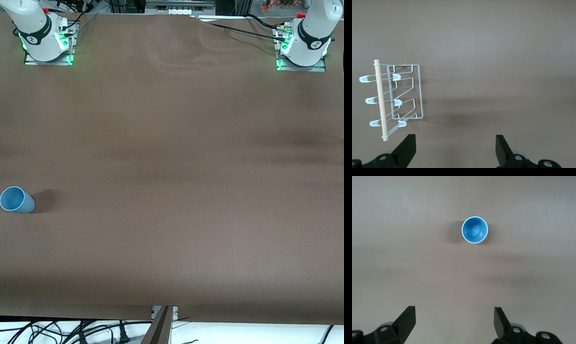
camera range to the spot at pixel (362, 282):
55.2 centimetres
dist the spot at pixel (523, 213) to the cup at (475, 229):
18.5 centimetres
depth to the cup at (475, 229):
50.3 centimetres
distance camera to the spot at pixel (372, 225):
49.5 centimetres
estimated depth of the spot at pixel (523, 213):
48.7 centimetres
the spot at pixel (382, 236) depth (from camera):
50.5 centimetres
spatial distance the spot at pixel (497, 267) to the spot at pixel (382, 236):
45.5 centimetres
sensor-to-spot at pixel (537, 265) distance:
53.6 centimetres
